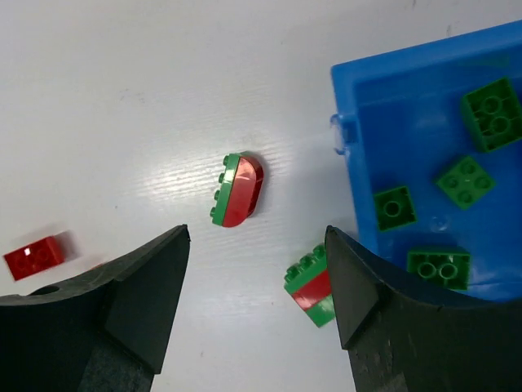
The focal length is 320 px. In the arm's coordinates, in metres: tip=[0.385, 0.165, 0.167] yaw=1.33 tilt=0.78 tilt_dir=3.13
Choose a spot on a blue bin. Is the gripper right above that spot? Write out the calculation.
Blue bin: at (408, 53)
Going straight down, the gripper lands at: (298, 196)
Error right in the image ≈ 0.070 m
Error up in the image ≈ 0.089 m
Image right, in the arm's axes = (cos(yaw), sin(yaw)) = (cos(1.33), sin(1.33)) = (0.238, 0.971)
Image up, in the arm's axes = (-sin(yaw), cos(yaw)) = (-0.971, 0.238)
Move = error right * image right + error up * image up = 0.070 * (0.238, 0.971) + 0.089 * (-0.971, 0.238) = (-0.070, 0.089) m
New position = tip + move = (0.385, 0.165) + (-0.070, 0.089) = (0.315, 0.254) m
Length of the move = sqrt((-0.070)^2 + 0.089^2) = 0.113 m
Lined up (within 0.02 m)? 0.113 >= 0.02, so no
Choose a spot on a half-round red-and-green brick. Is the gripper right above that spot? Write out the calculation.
Half-round red-and-green brick: at (236, 189)
Going straight down, the gripper lands at: (298, 196)
Error right in the image ≈ -0.048 m
Error up in the image ≈ 0.008 m
Image right, in the arm's axes = (cos(yaw), sin(yaw)) = (cos(1.33), sin(1.33)) = (0.238, 0.971)
Image up, in the arm's axes = (-sin(yaw), cos(yaw)) = (-0.971, 0.238)
Move = error right * image right + error up * image up = -0.048 * (0.238, 0.971) + 0.008 * (-0.971, 0.238) = (-0.019, -0.045) m
New position = tip + move = (0.385, 0.165) + (-0.019, -0.045) = (0.366, 0.120) m
Length of the move = sqrt((-0.019)^2 + (-0.045)^2) = 0.049 m
Lined up (within 0.02 m)? 0.049 >= 0.02, so no
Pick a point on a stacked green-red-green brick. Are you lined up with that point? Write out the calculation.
Stacked green-red-green brick: at (312, 287)
Going straight down, the gripper lands at: (298, 196)
Error right in the image ≈ 0.017 m
Error up in the image ≈ -0.075 m
Image right, in the arm's axes = (cos(yaw), sin(yaw)) = (cos(1.33), sin(1.33)) = (0.238, 0.971)
Image up, in the arm's axes = (-sin(yaw), cos(yaw)) = (-0.971, 0.238)
Move = error right * image right + error up * image up = 0.017 * (0.238, 0.971) + (-0.075) * (-0.971, 0.238) = (0.077, -0.001) m
New position = tip + move = (0.385, 0.165) + (0.077, -0.001) = (0.462, 0.164) m
Length of the move = sqrt(0.077^2 + (-0.001)^2) = 0.077 m
Lined up (within 0.02 m)? 0.077 >= 0.02, so no
